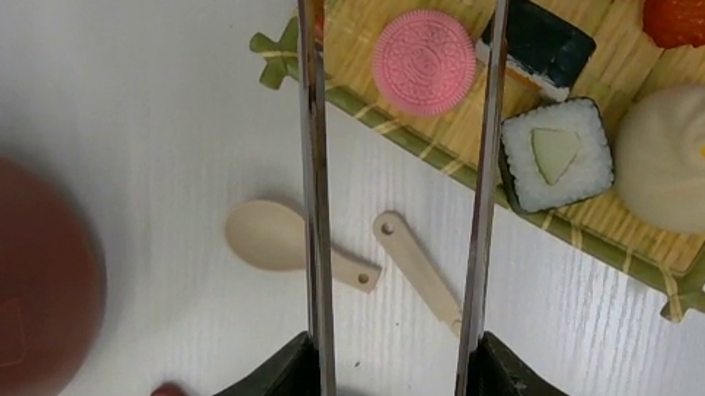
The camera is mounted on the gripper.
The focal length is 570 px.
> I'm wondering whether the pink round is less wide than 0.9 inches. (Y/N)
N.
